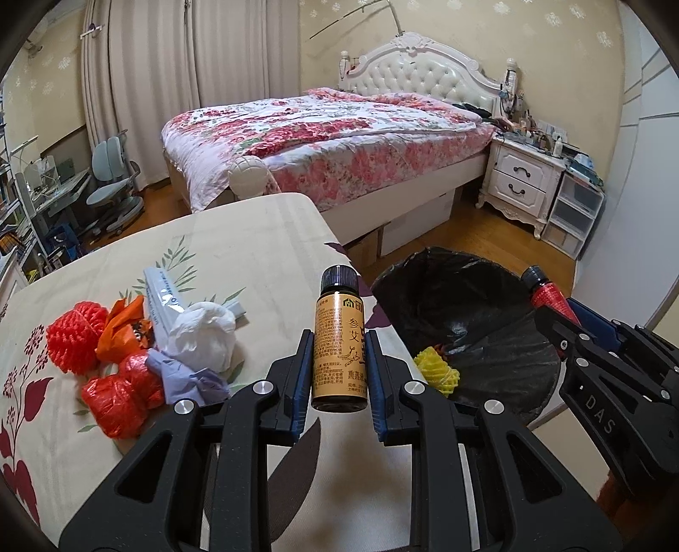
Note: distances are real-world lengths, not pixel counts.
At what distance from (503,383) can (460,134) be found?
49.06 inches

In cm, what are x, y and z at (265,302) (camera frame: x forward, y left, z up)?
(21.4, 6.4, -2.3)

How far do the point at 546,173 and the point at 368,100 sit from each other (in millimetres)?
1383

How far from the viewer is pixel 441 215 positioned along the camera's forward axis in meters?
1.427

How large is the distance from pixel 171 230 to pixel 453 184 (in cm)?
139.2

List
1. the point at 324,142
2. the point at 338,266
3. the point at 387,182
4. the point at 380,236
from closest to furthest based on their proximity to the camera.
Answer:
the point at 338,266 < the point at 324,142 < the point at 387,182 < the point at 380,236

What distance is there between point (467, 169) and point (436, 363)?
1.402 meters

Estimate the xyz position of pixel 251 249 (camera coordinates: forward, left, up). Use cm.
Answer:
(26.9, 9.5, 2.7)

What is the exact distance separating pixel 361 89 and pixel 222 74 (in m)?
1.505

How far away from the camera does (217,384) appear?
0.130 m

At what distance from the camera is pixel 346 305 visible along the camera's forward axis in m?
0.114

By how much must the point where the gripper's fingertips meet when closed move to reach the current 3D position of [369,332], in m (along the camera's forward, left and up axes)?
(-0.018, -0.013, 0.009)

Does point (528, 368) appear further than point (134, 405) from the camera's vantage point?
Yes

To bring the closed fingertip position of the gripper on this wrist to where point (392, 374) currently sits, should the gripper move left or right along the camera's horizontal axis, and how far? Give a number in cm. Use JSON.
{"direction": "right", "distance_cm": 1.8}

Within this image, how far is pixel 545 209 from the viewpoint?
1277 mm

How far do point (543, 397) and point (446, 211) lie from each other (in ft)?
4.649

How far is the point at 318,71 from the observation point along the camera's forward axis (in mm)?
2575

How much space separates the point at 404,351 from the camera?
0.610 feet

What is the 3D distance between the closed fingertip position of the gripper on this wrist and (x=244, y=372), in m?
0.081

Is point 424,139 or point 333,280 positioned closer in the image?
point 333,280

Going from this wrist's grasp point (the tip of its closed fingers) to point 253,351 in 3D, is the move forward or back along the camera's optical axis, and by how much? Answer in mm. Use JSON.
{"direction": "forward", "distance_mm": 46}

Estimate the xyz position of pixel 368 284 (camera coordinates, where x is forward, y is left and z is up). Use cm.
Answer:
(111.8, -12.1, -4.3)

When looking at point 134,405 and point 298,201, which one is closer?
point 134,405

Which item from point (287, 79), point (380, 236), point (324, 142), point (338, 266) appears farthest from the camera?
point (287, 79)

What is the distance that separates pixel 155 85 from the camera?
5.050ft

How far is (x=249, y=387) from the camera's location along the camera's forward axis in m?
0.076

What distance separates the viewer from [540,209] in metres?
1.303
